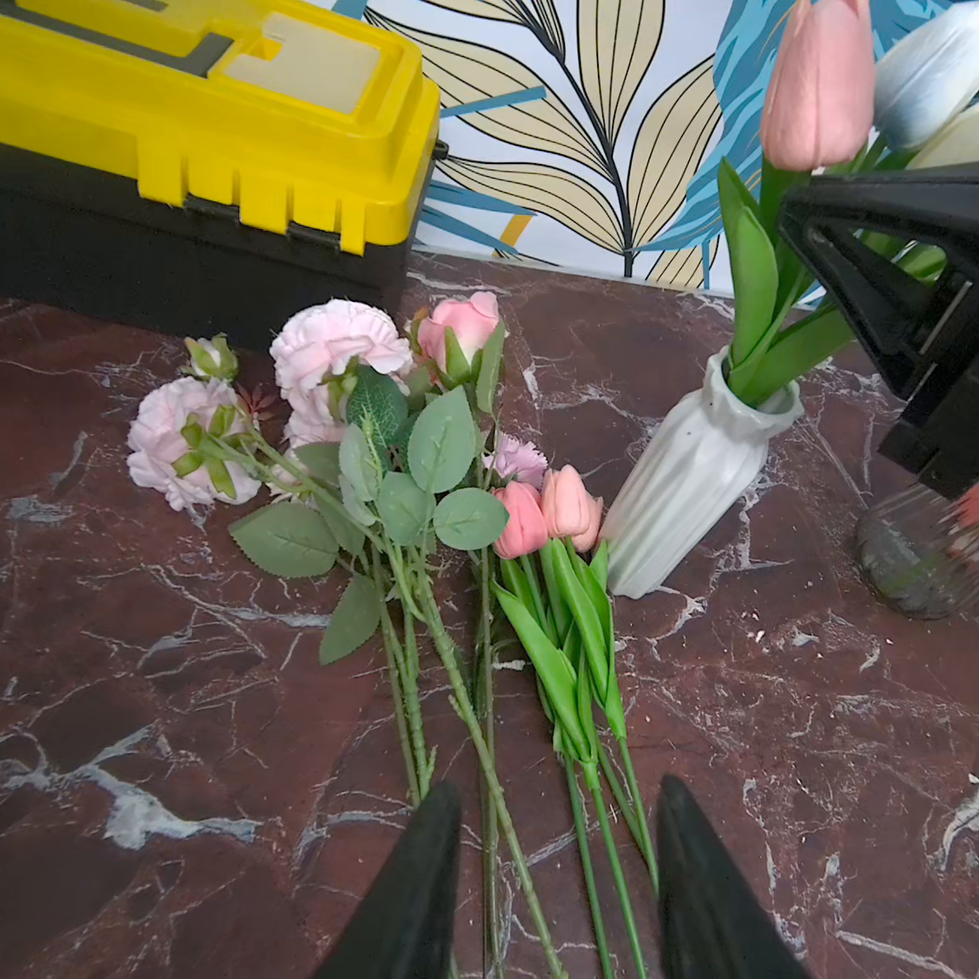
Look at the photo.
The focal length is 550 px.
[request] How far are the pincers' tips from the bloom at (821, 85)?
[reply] 20.3 centimetres
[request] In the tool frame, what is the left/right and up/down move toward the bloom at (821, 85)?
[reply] 8.4 centimetres right; 11.6 centimetres up
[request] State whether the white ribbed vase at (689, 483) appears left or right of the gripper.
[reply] right
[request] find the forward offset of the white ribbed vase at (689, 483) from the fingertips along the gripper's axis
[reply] 21.0 centimetres
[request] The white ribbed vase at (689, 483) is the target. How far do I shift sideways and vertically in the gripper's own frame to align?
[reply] 7.5 centimetres right; 4.8 centimetres down
